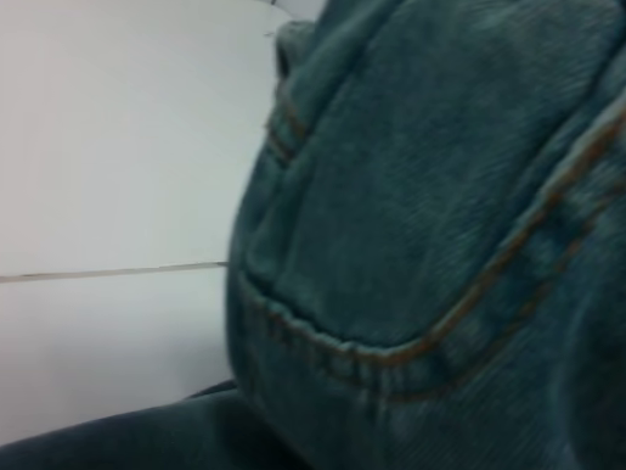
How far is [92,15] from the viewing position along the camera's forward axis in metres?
0.710

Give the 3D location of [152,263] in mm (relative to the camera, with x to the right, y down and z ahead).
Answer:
(-83, 15, 380)

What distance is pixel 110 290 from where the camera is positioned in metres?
0.347

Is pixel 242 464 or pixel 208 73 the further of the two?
pixel 208 73

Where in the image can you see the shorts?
(473, 262)

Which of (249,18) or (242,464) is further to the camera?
(249,18)

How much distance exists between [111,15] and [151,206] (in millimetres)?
375

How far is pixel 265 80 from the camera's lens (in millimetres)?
747

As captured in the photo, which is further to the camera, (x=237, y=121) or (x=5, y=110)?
(x=237, y=121)

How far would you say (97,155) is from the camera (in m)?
0.462

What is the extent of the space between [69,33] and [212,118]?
15.5 cm

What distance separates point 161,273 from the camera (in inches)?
14.78

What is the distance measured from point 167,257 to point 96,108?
0.183 m

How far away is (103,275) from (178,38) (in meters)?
0.458

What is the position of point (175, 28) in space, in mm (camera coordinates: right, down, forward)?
(-144, -216, 784)

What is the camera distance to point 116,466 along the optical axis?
0.226m

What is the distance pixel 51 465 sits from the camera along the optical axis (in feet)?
0.707

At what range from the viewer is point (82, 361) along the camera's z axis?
29.9 centimetres
